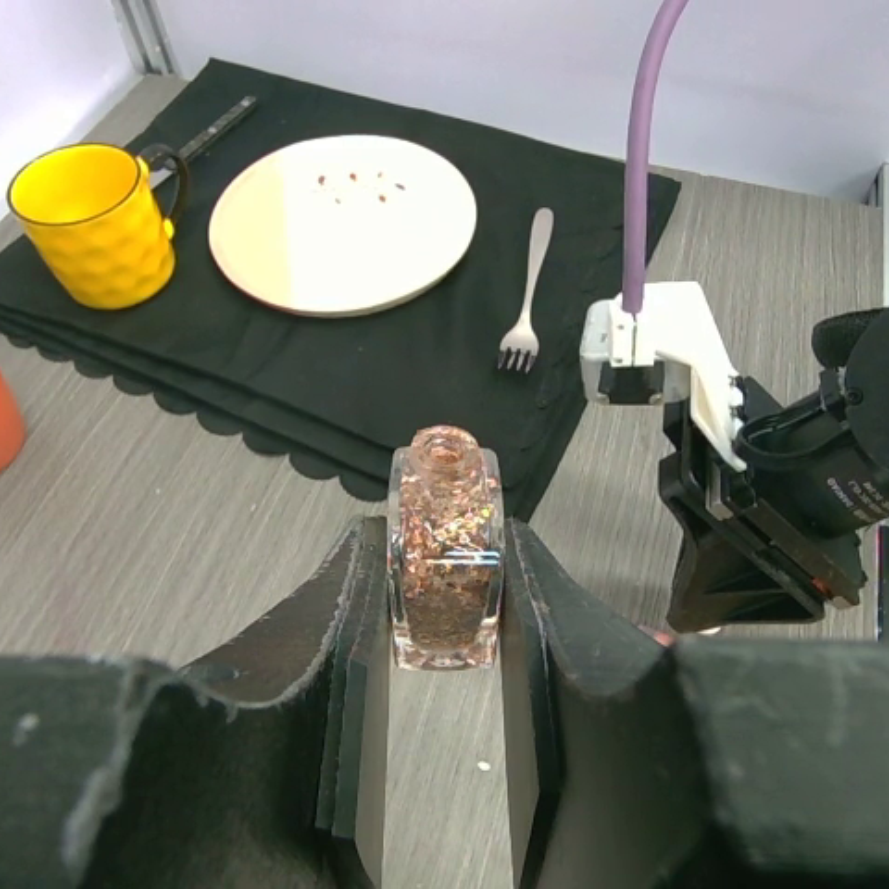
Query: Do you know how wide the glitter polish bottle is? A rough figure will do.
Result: 2 centimeters
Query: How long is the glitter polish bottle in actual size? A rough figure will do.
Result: 5 centimeters
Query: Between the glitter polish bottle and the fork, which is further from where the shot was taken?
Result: The fork
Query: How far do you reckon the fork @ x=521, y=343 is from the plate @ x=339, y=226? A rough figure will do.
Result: 19 centimeters
